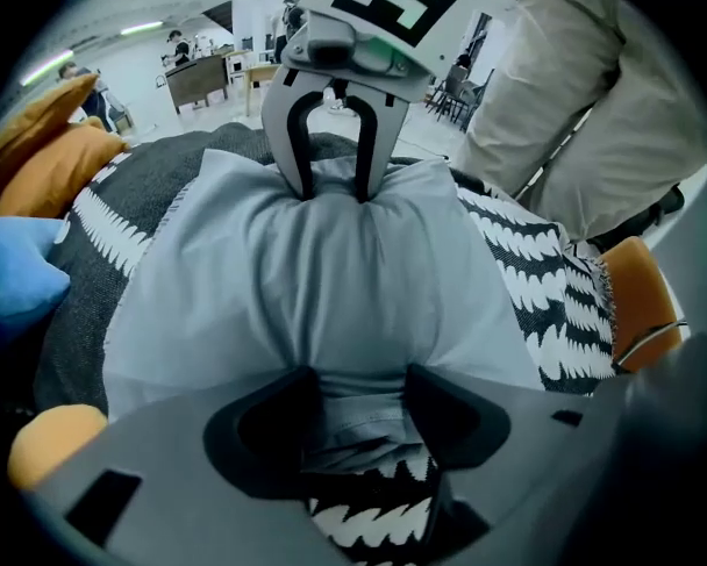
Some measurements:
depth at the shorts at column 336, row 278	11.2 cm
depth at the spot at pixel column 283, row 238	11.4 cm
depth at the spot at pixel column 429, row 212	13.1 cm
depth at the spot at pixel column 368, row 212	14.0 cm
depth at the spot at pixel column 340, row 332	10.1 cm
